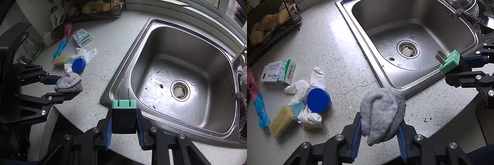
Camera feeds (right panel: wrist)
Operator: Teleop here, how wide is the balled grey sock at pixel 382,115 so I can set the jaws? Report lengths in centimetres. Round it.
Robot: approx. 4 cm
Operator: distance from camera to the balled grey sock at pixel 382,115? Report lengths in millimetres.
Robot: approx. 94 mm
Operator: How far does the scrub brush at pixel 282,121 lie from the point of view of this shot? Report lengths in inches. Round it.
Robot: approx. 6 in
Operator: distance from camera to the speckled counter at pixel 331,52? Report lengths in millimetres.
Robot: approx. 238 mm
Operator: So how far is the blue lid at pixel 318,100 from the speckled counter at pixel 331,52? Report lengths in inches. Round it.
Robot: approx. 4 in
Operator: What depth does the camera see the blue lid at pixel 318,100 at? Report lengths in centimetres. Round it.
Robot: approx. 19 cm
